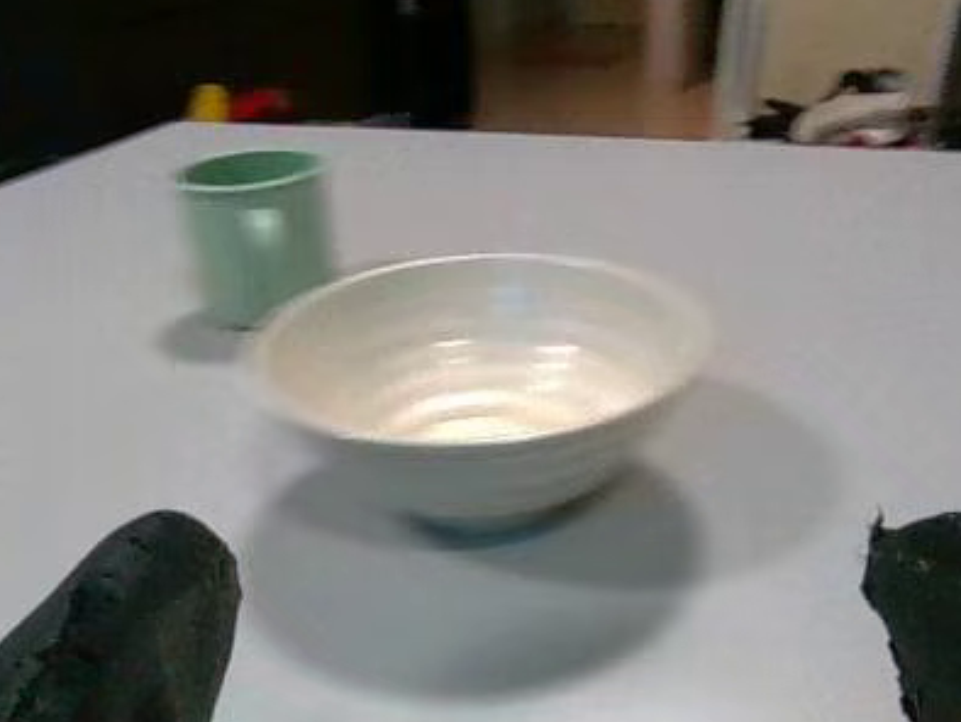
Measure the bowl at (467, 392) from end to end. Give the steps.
True size ≈ 13.8 cm
Opposite edges: (262, 392), (684, 392)
Size in the image = 684 - 262 = 422 px
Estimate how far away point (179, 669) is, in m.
0.085
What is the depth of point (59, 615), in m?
0.074
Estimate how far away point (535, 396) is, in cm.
37.8
